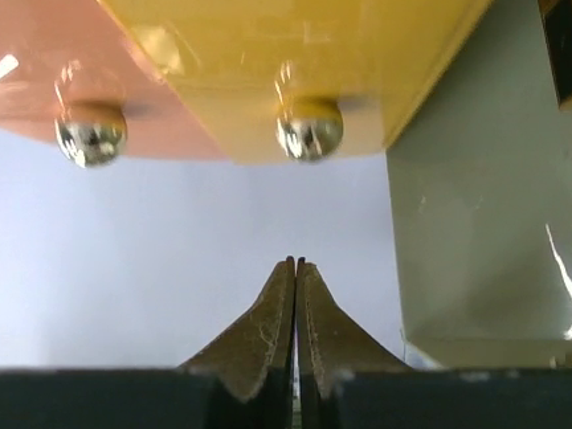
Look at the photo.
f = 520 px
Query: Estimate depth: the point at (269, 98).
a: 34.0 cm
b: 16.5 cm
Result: b
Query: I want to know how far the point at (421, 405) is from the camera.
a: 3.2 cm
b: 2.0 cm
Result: a
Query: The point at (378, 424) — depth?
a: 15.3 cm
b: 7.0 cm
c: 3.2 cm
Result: c
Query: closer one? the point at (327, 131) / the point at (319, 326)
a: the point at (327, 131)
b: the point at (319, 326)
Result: b
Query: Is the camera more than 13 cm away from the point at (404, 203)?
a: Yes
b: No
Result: a
